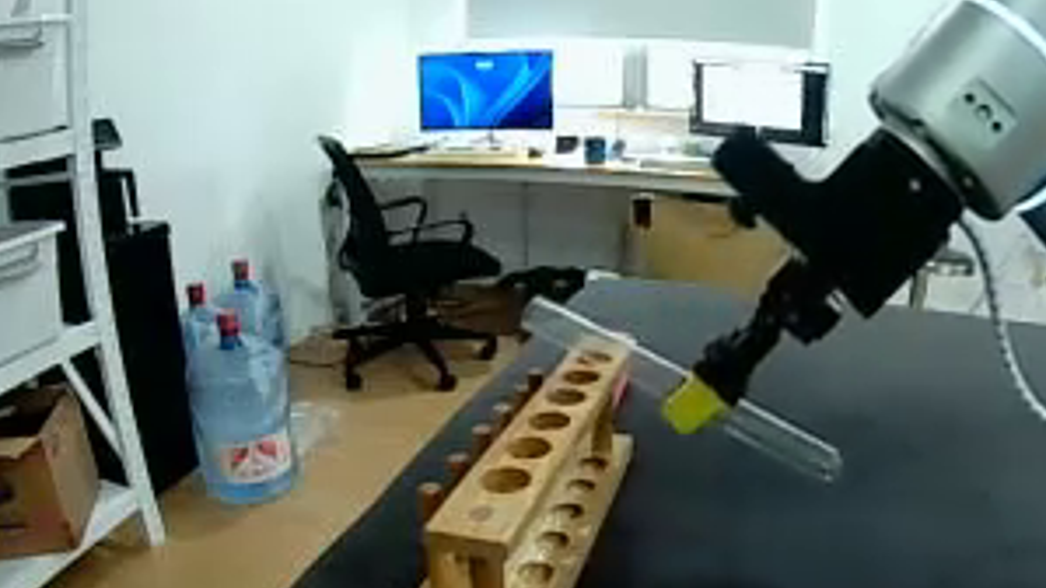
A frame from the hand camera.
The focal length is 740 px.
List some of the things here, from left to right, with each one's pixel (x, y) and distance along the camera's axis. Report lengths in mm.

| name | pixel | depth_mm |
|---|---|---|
| large blue water bottle | [239, 397] | 1686 |
| black office chair | [418, 264] | 2312 |
| computer monitor | [495, 89] | 2841 |
| computer monitor | [785, 103] | 2532 |

